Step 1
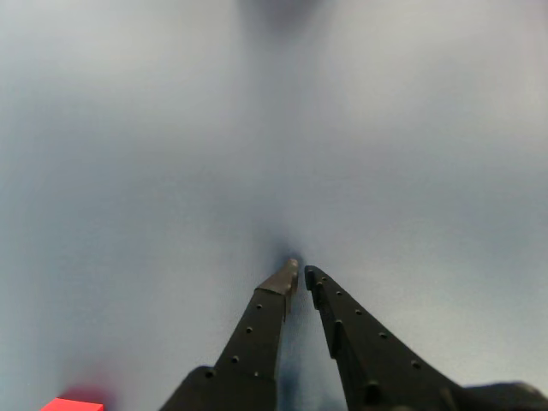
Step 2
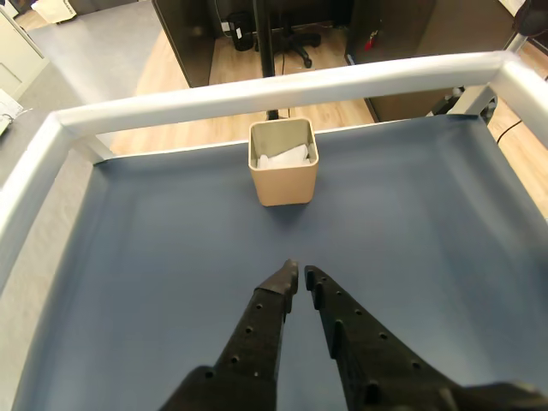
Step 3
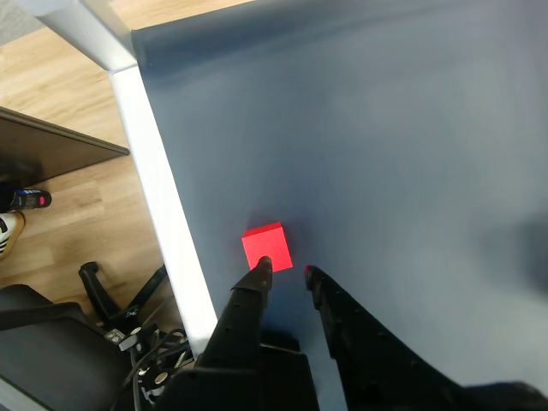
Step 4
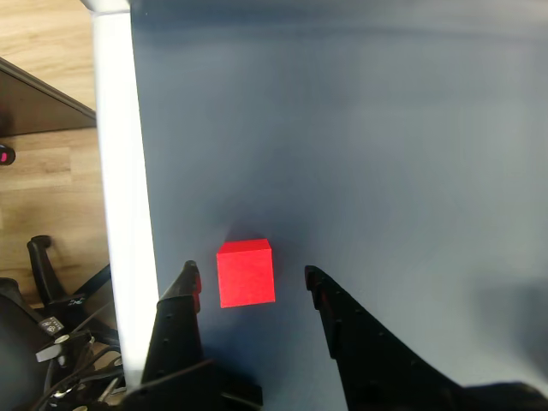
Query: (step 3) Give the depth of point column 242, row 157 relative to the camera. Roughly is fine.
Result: 21 centimeters.
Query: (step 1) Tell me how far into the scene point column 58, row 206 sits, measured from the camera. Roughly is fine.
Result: 15 centimeters.
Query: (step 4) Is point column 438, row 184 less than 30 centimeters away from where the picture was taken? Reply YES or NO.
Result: YES.
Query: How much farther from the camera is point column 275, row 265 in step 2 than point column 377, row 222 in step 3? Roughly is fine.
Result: 6 centimeters.
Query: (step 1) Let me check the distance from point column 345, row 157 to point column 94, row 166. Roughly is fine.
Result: 17 centimeters.
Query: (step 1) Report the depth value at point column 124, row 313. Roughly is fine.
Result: 14 centimeters.
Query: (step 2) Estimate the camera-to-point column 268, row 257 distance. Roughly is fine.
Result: 28 centimeters.
